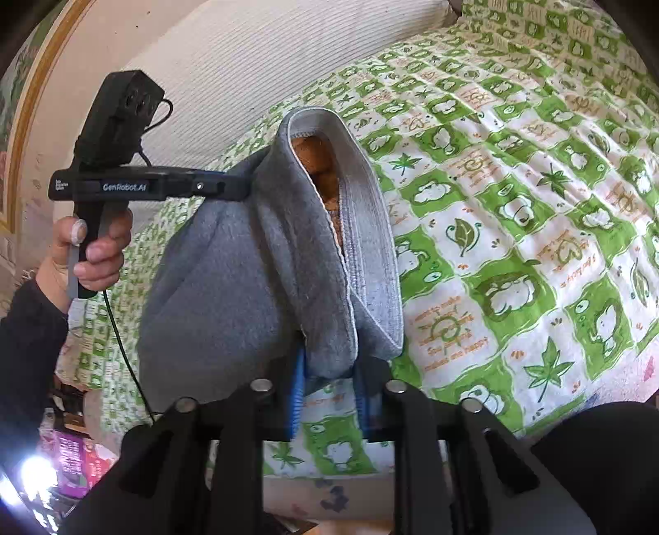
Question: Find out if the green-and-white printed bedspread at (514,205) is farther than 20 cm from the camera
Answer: Nope

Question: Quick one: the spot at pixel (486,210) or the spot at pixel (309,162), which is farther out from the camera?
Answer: The spot at pixel (309,162)

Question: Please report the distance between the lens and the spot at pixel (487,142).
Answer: 15.2 cm

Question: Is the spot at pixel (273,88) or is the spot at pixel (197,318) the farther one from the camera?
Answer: The spot at pixel (273,88)

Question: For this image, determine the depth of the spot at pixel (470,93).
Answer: 18.3 cm

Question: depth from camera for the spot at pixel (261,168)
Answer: 17.2 cm

